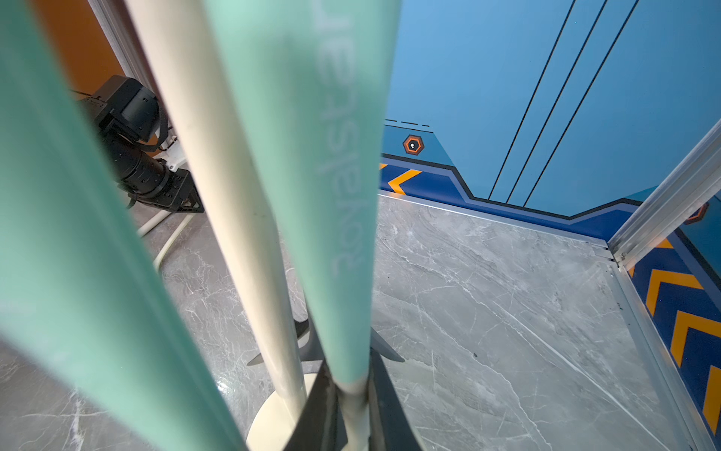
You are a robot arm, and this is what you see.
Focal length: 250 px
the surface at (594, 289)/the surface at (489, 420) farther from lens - the surface at (594, 289)
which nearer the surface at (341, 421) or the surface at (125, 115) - the surface at (341, 421)
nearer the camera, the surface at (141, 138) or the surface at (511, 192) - the surface at (141, 138)
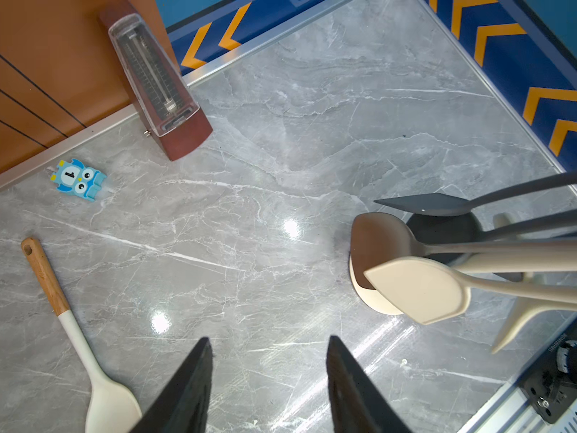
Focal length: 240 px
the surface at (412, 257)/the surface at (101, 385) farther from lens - the surface at (101, 385)
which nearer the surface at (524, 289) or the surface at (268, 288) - the surface at (524, 289)
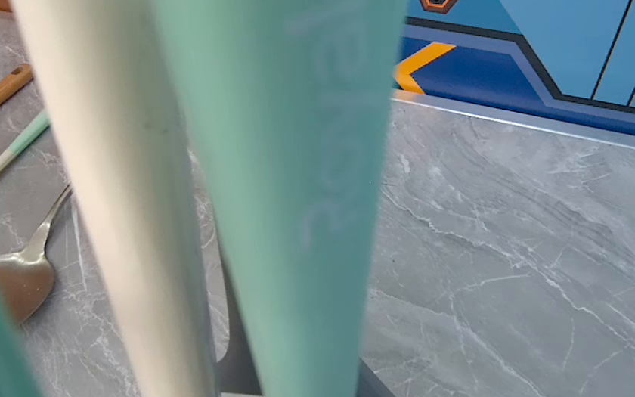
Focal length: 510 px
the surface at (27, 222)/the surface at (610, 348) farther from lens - the surface at (27, 222)
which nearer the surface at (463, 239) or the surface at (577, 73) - the surface at (463, 239)
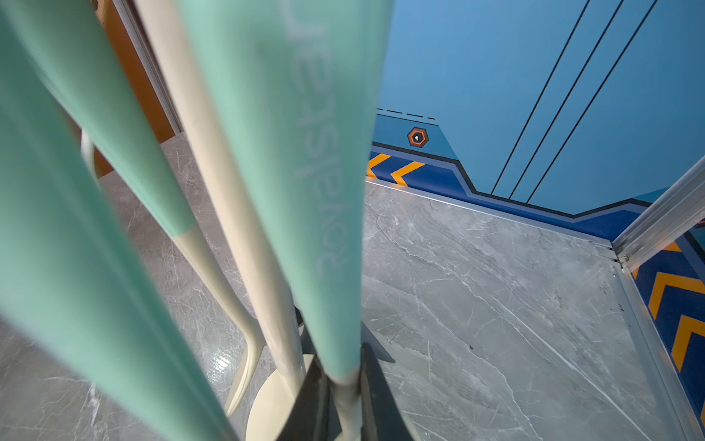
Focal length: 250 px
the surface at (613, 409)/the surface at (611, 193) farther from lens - the surface at (611, 193)
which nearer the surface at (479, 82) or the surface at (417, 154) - the surface at (479, 82)
